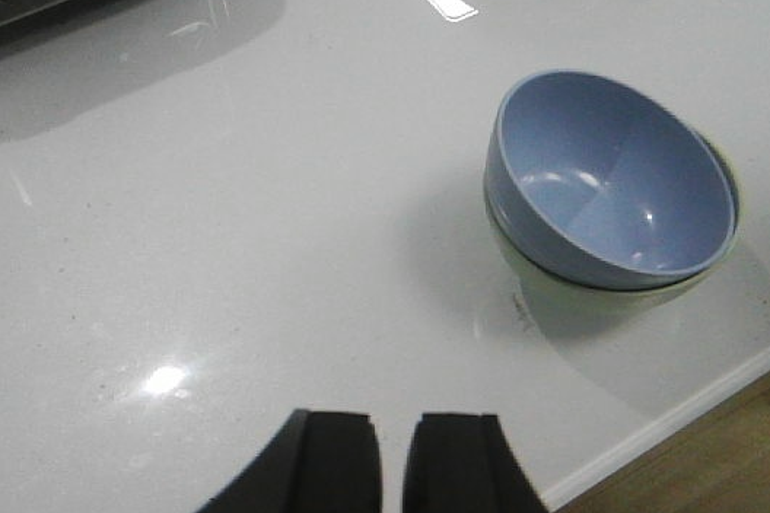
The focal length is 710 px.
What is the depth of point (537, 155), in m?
0.416
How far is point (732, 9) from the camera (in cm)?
52.9
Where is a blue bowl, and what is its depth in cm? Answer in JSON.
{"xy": [607, 191], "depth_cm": 42.2}
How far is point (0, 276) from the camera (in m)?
0.440
